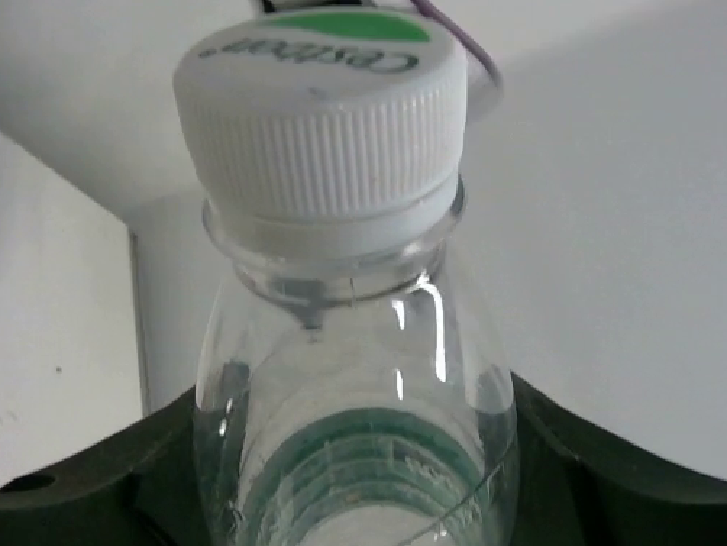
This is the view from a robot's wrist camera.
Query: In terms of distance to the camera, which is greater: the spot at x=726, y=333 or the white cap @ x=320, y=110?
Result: spot at x=726, y=333
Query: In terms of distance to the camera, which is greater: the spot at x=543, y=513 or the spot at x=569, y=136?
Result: spot at x=569, y=136
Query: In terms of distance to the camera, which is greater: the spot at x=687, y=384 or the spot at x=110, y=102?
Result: spot at x=110, y=102
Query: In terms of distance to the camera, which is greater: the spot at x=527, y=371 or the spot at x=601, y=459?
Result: spot at x=527, y=371
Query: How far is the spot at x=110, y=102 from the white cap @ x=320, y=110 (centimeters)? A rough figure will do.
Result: 85
